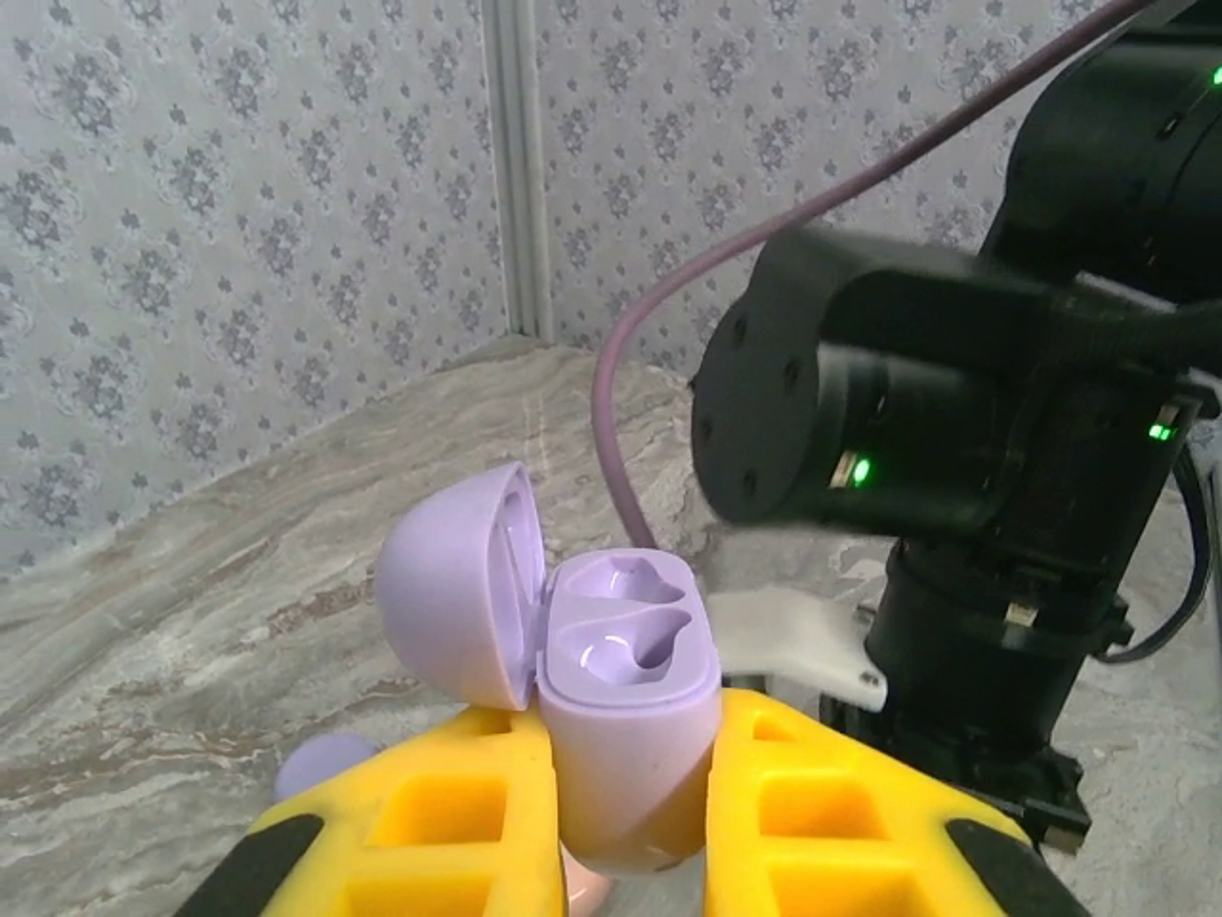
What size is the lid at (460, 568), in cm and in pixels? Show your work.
Actual span ≈ 2.2 cm
Edges: (448, 691), (469, 478)
Span in the image = √((469 − 448)² + (691 − 478)²) = 214 px
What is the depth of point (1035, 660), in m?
0.186
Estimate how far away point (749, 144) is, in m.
0.718
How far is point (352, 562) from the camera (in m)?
0.529
